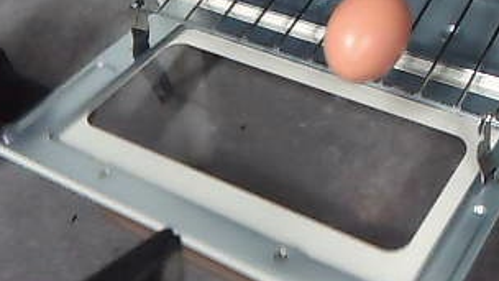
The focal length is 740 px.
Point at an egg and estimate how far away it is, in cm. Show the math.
Position in the image: (368, 28)
Opposite edges: (334, 10), (399, 54)
Size in the image = sqrt((399 - 334)^2 + (54 - 10)^2) = 78 px
Physical size: about 4.2 cm
Distance from the camera = focal length * physical size / size in the image = 740 * 4.2 / 78 = 39.8 cm
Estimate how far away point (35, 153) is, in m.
0.424
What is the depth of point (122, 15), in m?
0.603
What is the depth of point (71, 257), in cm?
46.9
